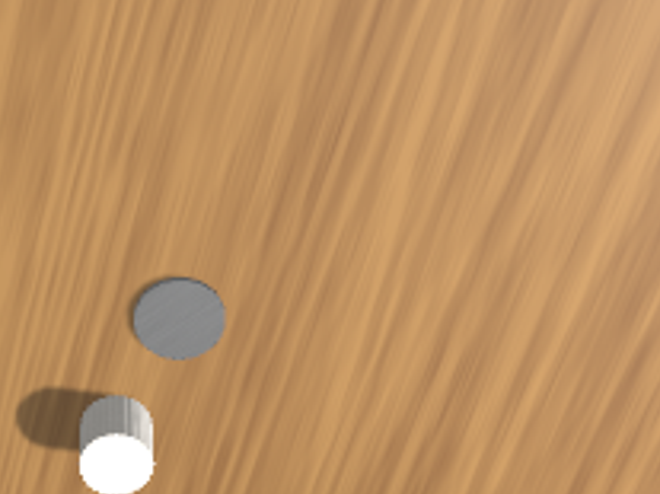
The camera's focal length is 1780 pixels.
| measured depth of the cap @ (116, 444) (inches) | 16.6 |
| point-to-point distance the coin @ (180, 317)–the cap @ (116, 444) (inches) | 1.3 |
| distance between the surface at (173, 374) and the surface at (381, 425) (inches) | 2.1 |
